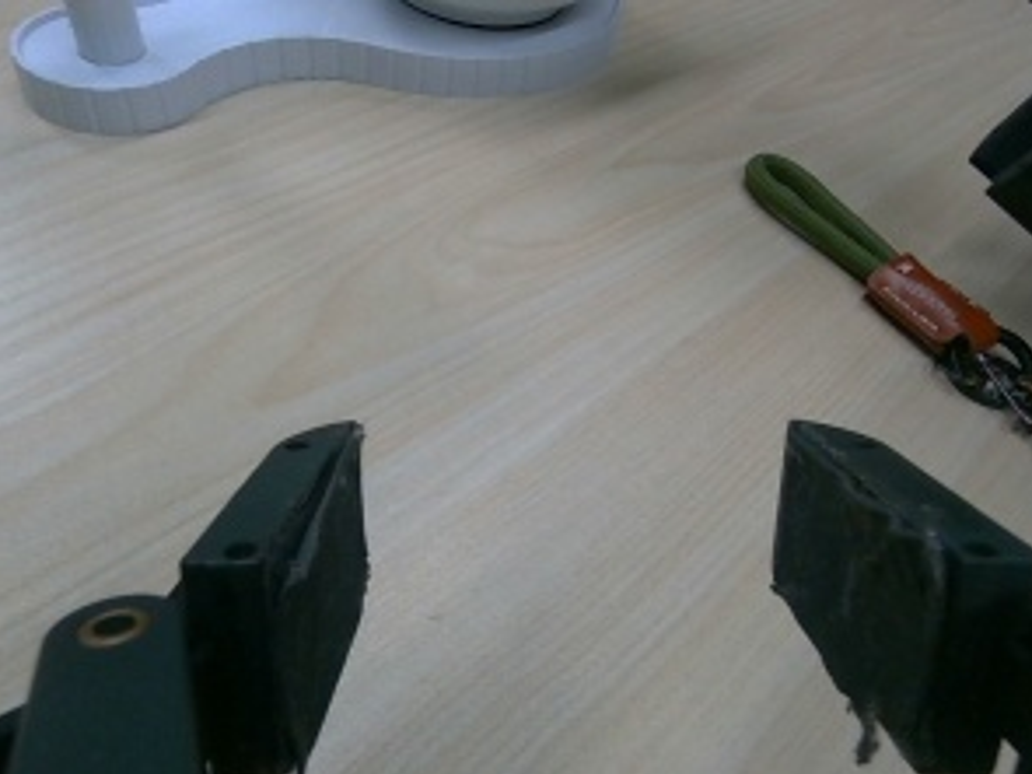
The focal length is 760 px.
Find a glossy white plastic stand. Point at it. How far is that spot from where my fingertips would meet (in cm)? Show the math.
Where the fingertips would meet: at (574, 471), depth ≈ 11.4 cm
Glossy white plastic stand: at (127, 61), depth ≈ 24.2 cm
Forward = object depth - fingertip depth = 24.2 - 11.4 = 12.8 cm
Right of the fingertips ≈ -13.3 cm
Down from the fingertips ≈ -12.3 cm
Distance = sqrt(forward^2 + right^2 + down^2) = sqrt(12.8^2 + (-13.3)^2 + (-12.3)^2) = 22.2 cm
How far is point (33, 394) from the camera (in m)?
0.176
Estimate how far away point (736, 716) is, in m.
0.156
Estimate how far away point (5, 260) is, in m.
0.200
